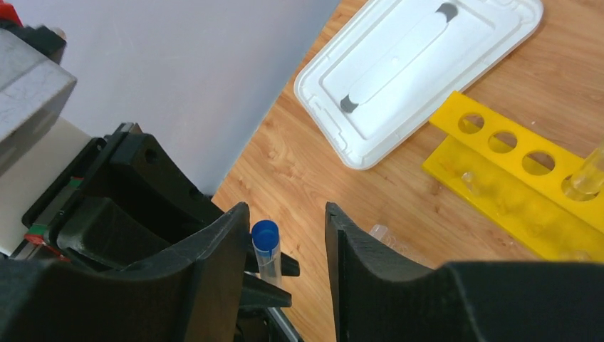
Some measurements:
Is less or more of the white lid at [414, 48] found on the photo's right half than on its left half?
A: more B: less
A
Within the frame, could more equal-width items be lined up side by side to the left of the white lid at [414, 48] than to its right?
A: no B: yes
B
